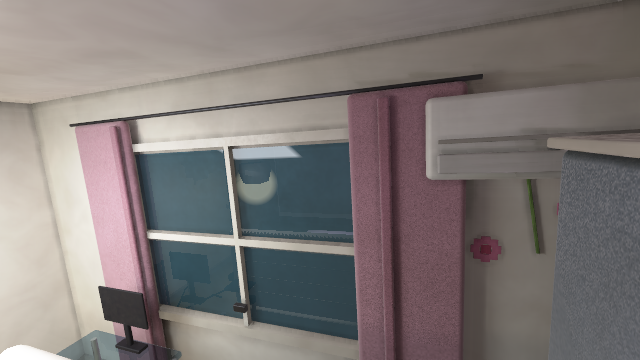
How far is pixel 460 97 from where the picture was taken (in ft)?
4.12

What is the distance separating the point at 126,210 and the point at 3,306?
4.960 ft

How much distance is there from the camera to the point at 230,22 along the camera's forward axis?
43.57 inches

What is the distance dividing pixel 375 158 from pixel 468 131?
1.479ft

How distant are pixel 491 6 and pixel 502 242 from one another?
3.665 ft

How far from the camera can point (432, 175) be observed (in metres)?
1.34

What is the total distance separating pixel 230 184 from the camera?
6.123ft

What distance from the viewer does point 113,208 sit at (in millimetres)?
2205

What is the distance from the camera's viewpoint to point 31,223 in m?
2.52

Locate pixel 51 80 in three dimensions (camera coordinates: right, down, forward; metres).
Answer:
(-1.762, -0.653, 1.789)

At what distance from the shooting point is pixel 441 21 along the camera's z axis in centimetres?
123.6

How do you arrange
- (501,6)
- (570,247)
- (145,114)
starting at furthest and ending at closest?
(145,114)
(501,6)
(570,247)

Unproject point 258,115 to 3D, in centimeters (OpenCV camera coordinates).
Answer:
(-40.1, -42.1, 177.8)

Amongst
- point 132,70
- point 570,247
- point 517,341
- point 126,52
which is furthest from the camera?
point 132,70

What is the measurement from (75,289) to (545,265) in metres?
3.95

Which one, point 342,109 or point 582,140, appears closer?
point 582,140

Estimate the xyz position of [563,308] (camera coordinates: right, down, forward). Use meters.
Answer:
(0.916, 0.484, 1.026)

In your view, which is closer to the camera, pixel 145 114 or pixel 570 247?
pixel 570 247

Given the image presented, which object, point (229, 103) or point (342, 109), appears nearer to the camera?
point (342, 109)

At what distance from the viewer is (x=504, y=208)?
1.41 m

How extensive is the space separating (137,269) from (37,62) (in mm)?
1522

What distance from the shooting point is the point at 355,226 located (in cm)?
156.3

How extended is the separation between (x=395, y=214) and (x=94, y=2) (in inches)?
58.98
